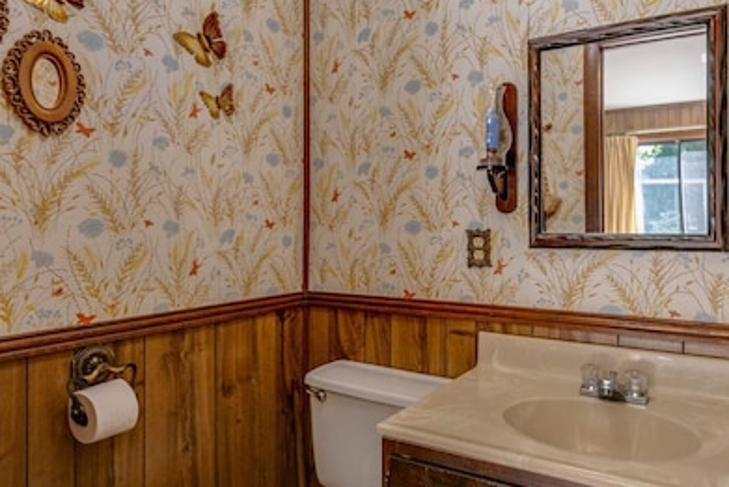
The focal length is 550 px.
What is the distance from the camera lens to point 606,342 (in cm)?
151

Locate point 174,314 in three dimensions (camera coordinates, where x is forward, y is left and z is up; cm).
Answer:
(167, 55, -21)

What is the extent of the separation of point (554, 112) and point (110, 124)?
123 centimetres

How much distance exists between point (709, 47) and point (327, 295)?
142 centimetres

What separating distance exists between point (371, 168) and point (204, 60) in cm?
63

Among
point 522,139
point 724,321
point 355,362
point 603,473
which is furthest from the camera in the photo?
point 355,362

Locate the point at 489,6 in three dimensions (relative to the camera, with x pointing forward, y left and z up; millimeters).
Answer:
(1710, -391, 732)

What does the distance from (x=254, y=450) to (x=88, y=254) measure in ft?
2.89

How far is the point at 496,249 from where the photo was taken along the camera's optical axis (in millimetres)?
1712

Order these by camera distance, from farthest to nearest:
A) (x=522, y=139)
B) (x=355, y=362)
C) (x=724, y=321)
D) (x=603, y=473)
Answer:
(x=355, y=362) → (x=522, y=139) → (x=724, y=321) → (x=603, y=473)

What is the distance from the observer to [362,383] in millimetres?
1748

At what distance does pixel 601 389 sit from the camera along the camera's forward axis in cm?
140

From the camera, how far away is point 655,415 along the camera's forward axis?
129cm

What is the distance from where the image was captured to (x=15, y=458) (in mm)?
1333

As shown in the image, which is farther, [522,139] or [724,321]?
[522,139]

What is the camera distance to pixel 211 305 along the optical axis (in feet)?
5.87

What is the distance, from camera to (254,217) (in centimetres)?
193

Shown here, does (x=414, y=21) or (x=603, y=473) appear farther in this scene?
(x=414, y=21)

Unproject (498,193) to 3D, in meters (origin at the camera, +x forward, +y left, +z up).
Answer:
(1.68, -0.41, 0.15)

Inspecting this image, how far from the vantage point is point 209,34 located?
177 centimetres

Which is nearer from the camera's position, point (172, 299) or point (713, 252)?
point (713, 252)

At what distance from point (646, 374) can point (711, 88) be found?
2.50 feet

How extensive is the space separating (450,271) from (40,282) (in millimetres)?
1135
